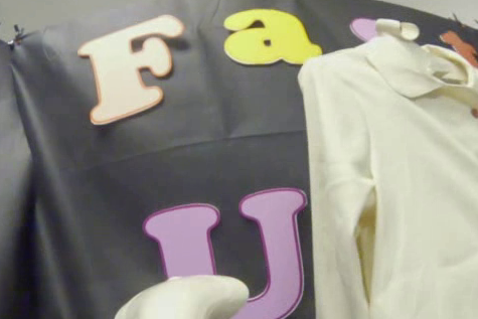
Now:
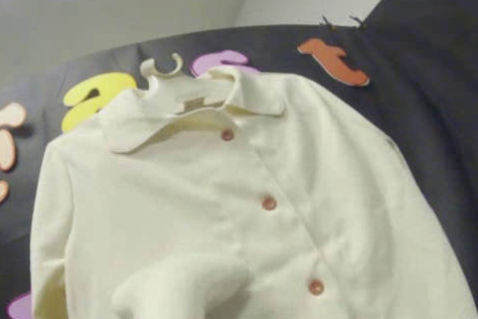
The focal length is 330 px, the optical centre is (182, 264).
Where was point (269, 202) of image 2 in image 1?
out of view
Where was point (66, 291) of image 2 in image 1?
[378, 211]
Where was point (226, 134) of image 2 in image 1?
[474, 112]
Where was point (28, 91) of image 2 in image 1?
[176, 8]
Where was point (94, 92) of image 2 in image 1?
[257, 23]
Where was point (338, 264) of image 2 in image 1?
out of view
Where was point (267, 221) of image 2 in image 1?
out of view
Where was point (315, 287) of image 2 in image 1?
out of view
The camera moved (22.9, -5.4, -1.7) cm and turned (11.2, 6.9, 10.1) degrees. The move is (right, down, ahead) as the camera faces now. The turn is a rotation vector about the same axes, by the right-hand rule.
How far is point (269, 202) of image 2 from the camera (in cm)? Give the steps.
In image 1: out of view, so can't triangulate
Estimated depth ~ 29.8 cm
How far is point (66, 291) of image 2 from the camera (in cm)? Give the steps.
In image 1: (378, 211)
Lens distortion: too large to triangulate
Estimated depth ~ 27.8 cm
